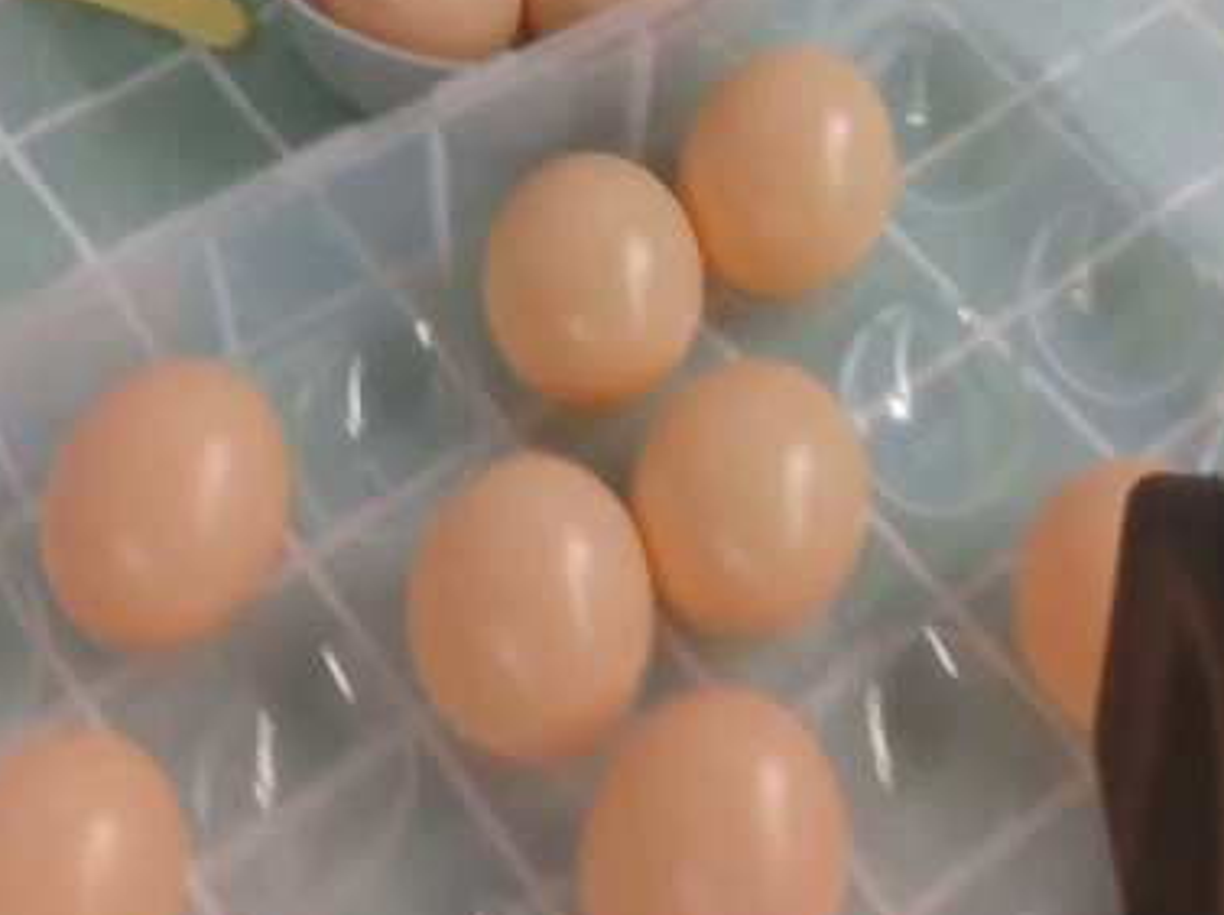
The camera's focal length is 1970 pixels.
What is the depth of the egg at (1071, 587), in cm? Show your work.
Actual size ≈ 4.2 cm
Edges: (1043, 688), (1107, 460)
Apparent size = sqrt((1107 - 1043)^2 + (688 - 460)^2) = 237 px
Distance from the camera = focal length * actual size / apparent size = 1970 * 4.2 / 237 = 34.9 cm
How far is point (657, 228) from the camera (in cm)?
36.6
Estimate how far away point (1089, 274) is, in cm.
40.5
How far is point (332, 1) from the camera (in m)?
0.408
